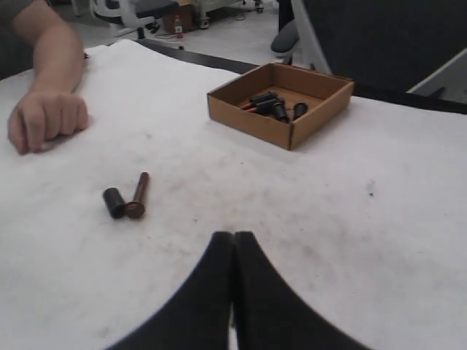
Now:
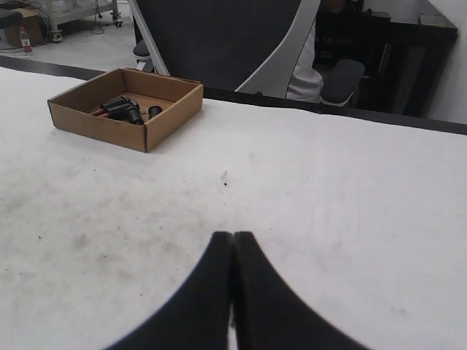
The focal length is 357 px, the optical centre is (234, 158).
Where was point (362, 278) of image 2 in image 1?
out of view
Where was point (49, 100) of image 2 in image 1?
[208, 94]
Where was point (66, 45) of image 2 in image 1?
[211, 31]
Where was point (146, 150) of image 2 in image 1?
[289, 148]
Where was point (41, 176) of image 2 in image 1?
[197, 163]
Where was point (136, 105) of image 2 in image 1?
[282, 101]
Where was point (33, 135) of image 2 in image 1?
[192, 124]
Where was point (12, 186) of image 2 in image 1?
[174, 169]
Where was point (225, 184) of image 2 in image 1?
[371, 195]
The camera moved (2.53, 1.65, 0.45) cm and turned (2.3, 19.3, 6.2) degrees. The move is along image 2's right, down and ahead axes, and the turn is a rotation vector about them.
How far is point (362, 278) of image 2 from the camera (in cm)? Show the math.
Same point in image 1: out of view, so can't triangulate
Estimated depth ≈ 30.5 cm
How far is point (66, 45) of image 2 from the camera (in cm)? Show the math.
Same point in image 1: (211, 31)
Lens distortion: small
With the camera's turn undone = (211, 31) rotated by (-2.3, -19.3, -6.2) degrees = (70, 47)
Disparity in x = 70 - 66 = 4 px, too small to triangulate
Estimated depth ≈ 322.3 cm
